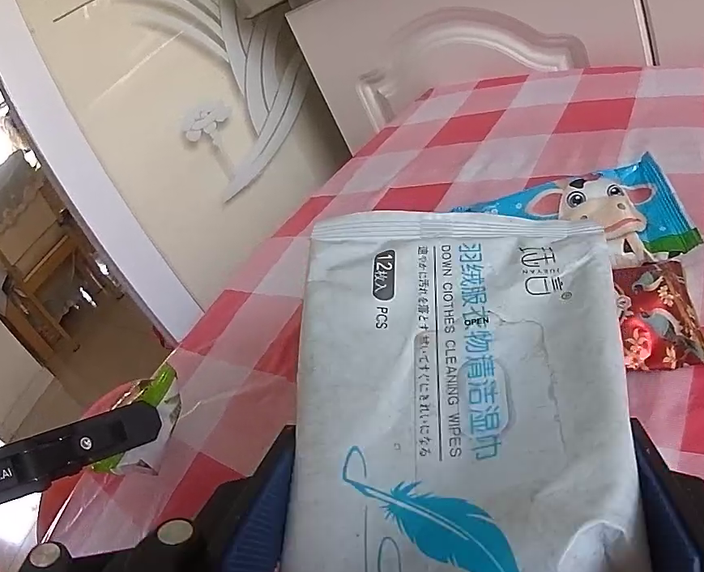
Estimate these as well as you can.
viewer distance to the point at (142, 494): 25.2 cm
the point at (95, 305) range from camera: 248.2 cm
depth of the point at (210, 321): 35.3 cm
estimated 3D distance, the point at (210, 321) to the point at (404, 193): 16.9 cm
